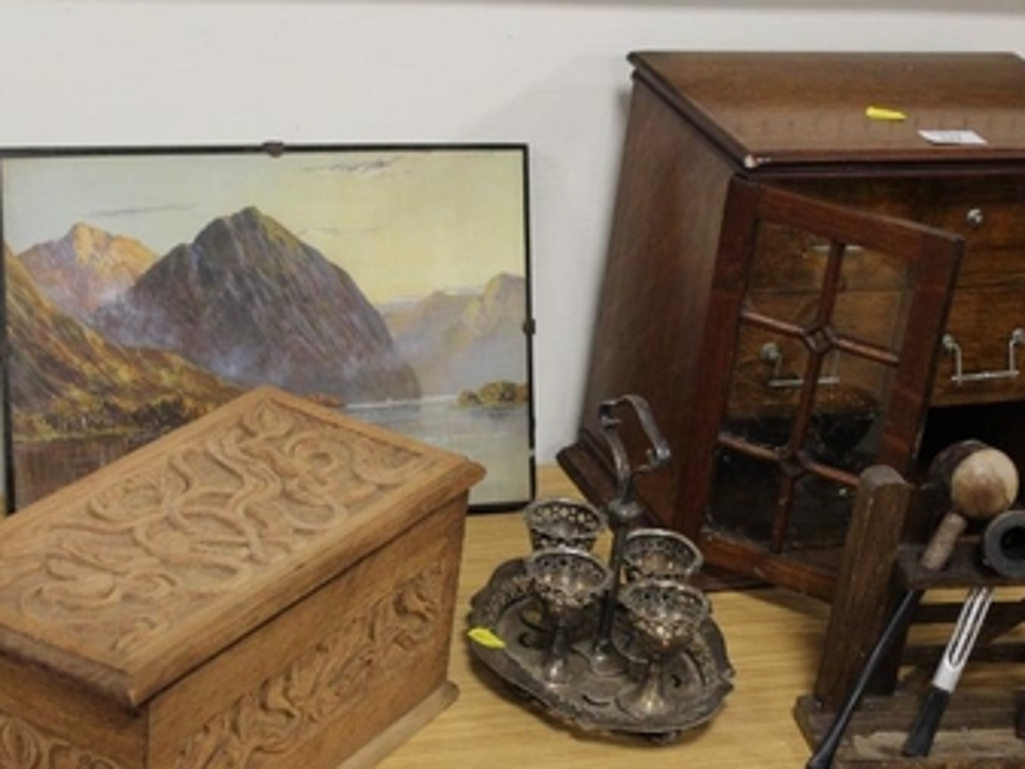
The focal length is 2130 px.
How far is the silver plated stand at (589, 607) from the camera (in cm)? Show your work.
Opposite edges: (621, 394), (619, 738)
True size ≈ 34.7 cm
Apparent size = √((621 − 619)² + (738 − 394)²) = 344 px
Distance = focal length × true size / apparent size = 2130 × 34.7 / 344 = 214.9 cm
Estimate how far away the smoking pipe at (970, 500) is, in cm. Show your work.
Opposite edges: (964, 441), (940, 571)
True size ≈ 12.9 cm
Apparent size = √((964 − 940)² + (571 − 441)²) = 132 px
Distance = focal length × true size / apparent size = 2130 × 12.9 / 132 = 208.2 cm
